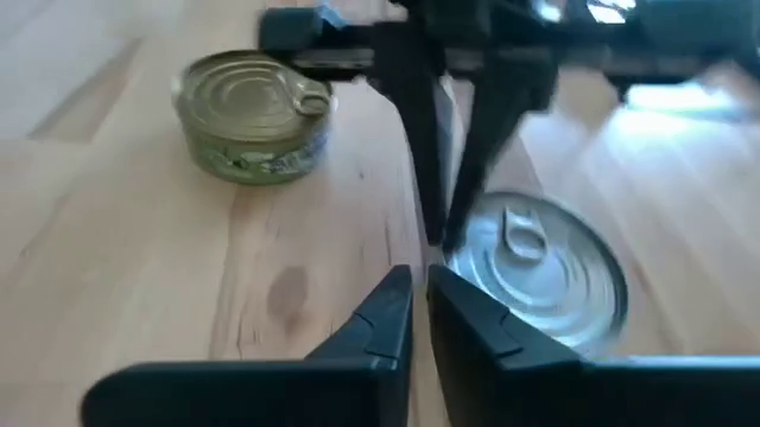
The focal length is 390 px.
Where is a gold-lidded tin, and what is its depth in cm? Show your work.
Location: (252, 113)
Edges: (175, 101), (323, 133)
Size in the image = √((323 − 175)² + (133 − 101)²) = 151 px
Real size ≈ 7.7 cm
Distance = focal length × real size ÷ size in the image = 390 × 7.7 ÷ 151 = 19.9 cm
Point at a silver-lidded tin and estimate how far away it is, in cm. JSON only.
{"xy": [545, 279], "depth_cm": 20.2}
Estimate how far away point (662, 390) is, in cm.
3.5
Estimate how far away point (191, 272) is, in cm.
17.4
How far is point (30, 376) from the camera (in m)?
0.138
